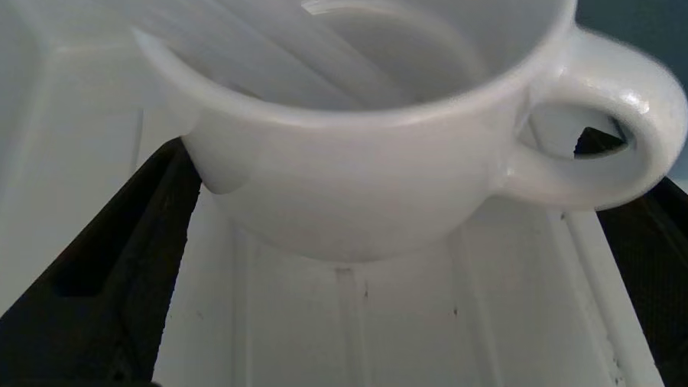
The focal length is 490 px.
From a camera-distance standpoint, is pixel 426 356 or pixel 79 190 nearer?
pixel 426 356

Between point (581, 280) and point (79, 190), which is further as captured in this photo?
point (79, 190)

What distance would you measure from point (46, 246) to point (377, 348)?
0.366 ft

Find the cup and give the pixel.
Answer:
[358,192]

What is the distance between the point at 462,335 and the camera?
0.439 ft

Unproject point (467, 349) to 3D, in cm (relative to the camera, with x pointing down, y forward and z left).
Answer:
(4.0, 13.2, -3.2)

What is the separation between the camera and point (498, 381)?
0.419 ft

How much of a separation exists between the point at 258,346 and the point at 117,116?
0.103 meters

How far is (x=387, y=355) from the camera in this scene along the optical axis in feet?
0.436

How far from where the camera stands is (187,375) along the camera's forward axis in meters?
0.135

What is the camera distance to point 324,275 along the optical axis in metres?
0.145

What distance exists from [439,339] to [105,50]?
168 millimetres

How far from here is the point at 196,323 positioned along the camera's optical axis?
0.465ft

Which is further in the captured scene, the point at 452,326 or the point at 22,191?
the point at 22,191

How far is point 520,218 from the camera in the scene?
148 millimetres

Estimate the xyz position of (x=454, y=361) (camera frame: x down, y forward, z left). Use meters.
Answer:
(0.043, 0.131, -0.029)

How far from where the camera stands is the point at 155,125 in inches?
7.09

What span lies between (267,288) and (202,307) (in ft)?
0.062
